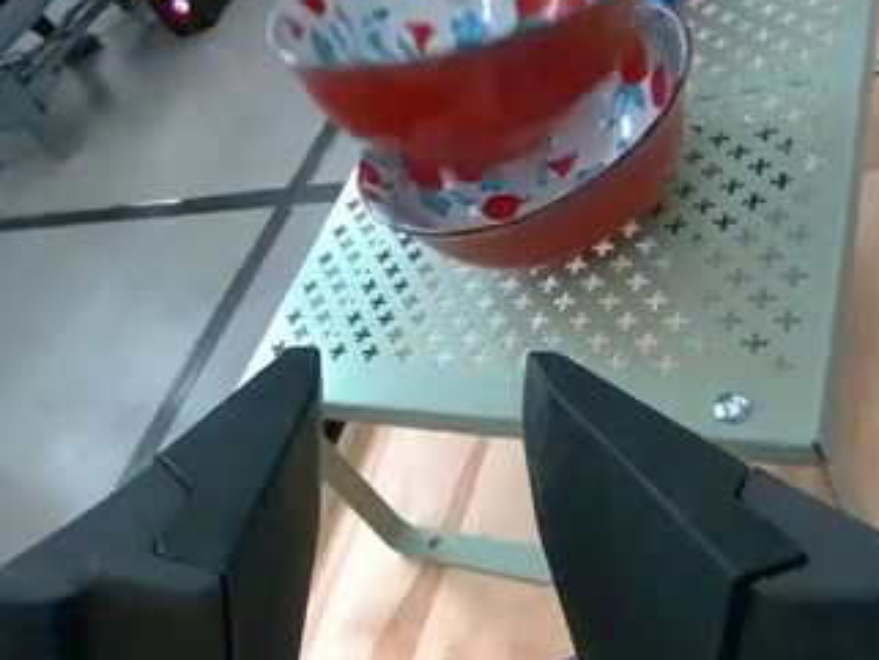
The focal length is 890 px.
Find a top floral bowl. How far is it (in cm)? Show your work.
Location: (444, 75)
Edges: (308, 87), (634, 16)
Span in pixels = sqrt((634 - 308)^2 + (87 - 16)^2) = 334 px
Actual span ≈ 9.5 cm
Distance from the camera = focal length * actual span / span in pixels = 890 * 9.5 / 334 = 25.3 cm
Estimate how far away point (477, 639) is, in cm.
38.6
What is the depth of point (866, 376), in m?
0.373
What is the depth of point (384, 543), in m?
0.444
